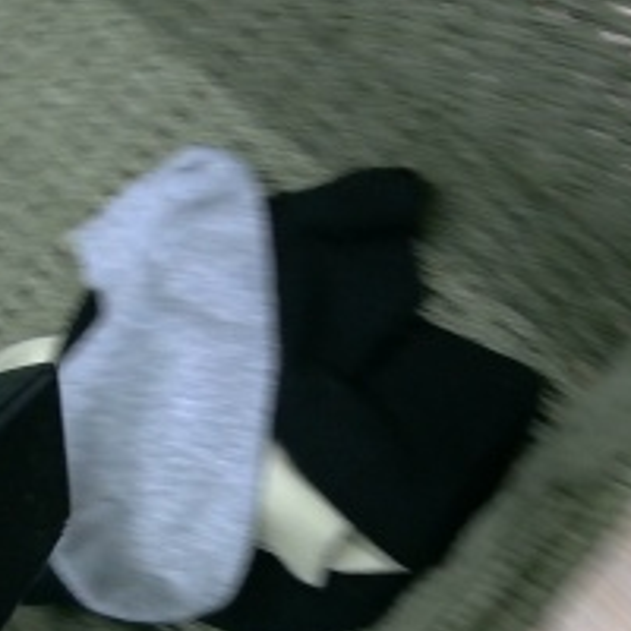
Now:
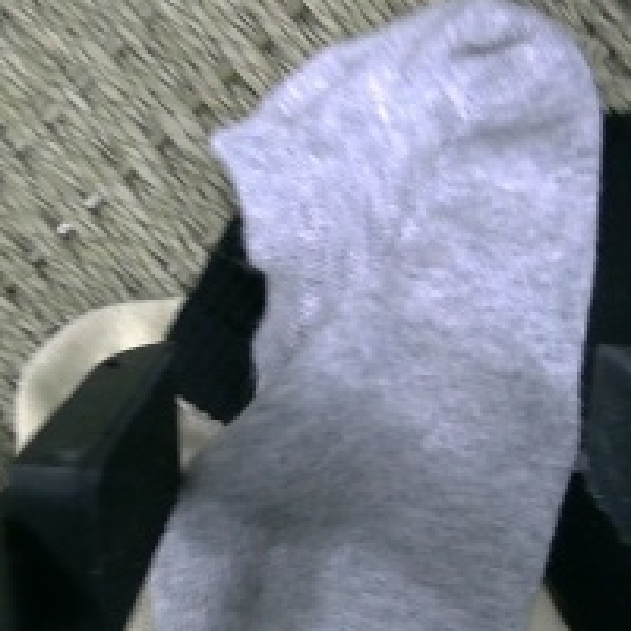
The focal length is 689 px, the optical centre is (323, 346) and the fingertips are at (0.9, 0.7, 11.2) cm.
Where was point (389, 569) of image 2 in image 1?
[175, 438]
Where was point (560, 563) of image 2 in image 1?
[282, 426]
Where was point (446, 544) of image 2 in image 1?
[206, 418]
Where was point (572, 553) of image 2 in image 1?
[289, 419]
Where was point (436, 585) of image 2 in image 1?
[204, 445]
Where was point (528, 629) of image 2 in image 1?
[265, 467]
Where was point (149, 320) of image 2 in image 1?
[51, 344]
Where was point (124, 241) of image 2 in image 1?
[40, 309]
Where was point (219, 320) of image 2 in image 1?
[84, 331]
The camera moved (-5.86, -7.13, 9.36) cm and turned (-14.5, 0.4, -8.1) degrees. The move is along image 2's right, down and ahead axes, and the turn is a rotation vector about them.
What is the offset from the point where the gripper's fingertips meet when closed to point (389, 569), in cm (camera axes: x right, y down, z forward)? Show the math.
Same point in image 1: (175, 438)
Lens distortion: small
Without the rotation = (175, 438) rotated by (14.5, -0.4, 8.1) degrees = (170, 241)
Shift in y = 241 - 569 = -328 px
Pixels from centre = 241 - 346 = -105 px
Depth = (focal length * move down - pixels from centre * move ahead) / shift = (689 * (-7.13) - (-105) * 9.36) / (-328) = (-4912.57 - (-982.8)) / (-328) = -3929.77 / (-328) = 12.0 cm
Right of the camera = (x - centre x) * depth / focal length = (389 - 323) * 12.0 / 689 = 1.1 cm
Down from the camera = (y - centre y) * depth / focal length = (569 - 346) * 12.0 / 689 = 3.9 cm
From the fingertips = (right, down, depth) - fingertips = (1.1, 3.9, 12.0) - (0.9, 0.7, 11.2) = (0.2, 3.2, 0.8) cm
Would the fingertips close on that exact spot? no
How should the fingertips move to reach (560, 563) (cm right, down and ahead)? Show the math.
Same point in image 1: (282, 426)
Lens distortion: small
Without the rotation = (282, 426) rotated by (14.5, -0.4, 8.1) degrees = (278, 244)
Shift in y = 244 - 563 = -319 px
Pixels from centre = 244 - 346 = -102 px
Depth = (focal length * move down - pixels from centre * move ahead) / shift = (689 * (-7.13) - (-102) * 9.36) / (-319) = (-4912.57 - (-954.72)) / (-319) = -3957.85 / (-319) = 12.4 cm
Right of the camera = (x - centre x) * depth / focal length = (560 - 323) * 12.4 / 689 = 4.3 cm
Down from the camera = (y - centre y) * depth / focal length = (563 - 346) * 12.4 / 689 = 3.9 cm
From the fingertips = (right, down, depth) - fingertips = (4.3, 3.9, 12.4) - (0.9, 0.7, 11.2) = (3.4, 3.2, 1.2) cm
Would the fingertips close on that exact spot? no
